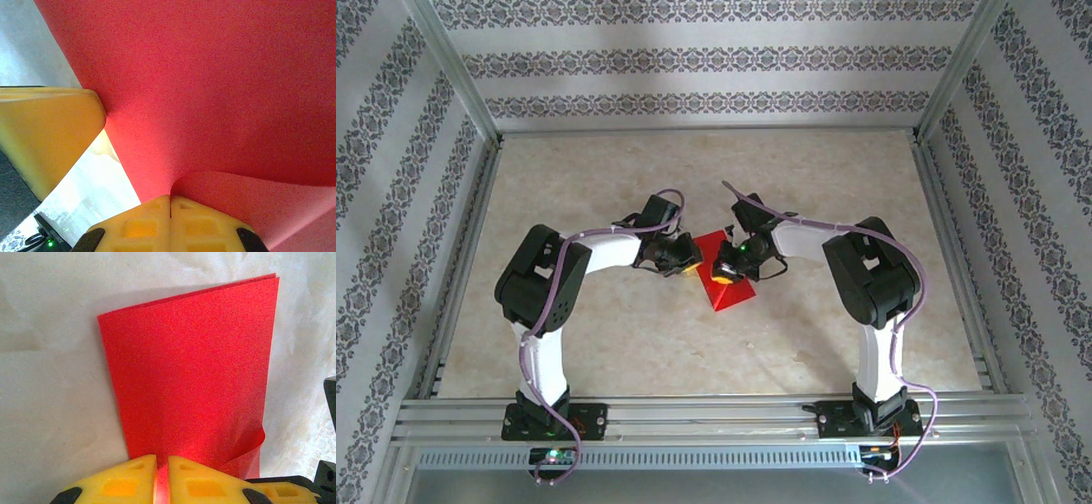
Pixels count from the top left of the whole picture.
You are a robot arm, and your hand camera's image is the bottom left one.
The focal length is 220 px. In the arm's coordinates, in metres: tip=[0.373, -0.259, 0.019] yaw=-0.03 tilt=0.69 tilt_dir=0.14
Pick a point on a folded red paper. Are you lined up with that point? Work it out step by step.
Folded red paper: pixel (191, 373)
Going straight down, the gripper lands at: (159, 463)
Gap right in the image ≈ 0.016 m
Gap up in the image ≈ 0.038 m
Image right, in the arm's axes = (cos(yaw), sin(yaw)) = (cos(-0.03), sin(-0.03)) = (1.000, -0.030)
Image up, in the arm's axes = (-sin(yaw), cos(yaw)) = (0.030, 1.000)
Move = gap right * image right + gap up * image up = 0.016 * (1.000, -0.030) + 0.038 * (0.030, 1.000) = (0.017, 0.038) m
Goal = tip + move = (0.373, -0.259) + (0.017, 0.038) = (0.390, -0.221) m
Length of the move = sqrt(0.017^2 + 0.038^2) = 0.042 m
Lined up (within 0.02 m)? 0.042 >= 0.02, so no
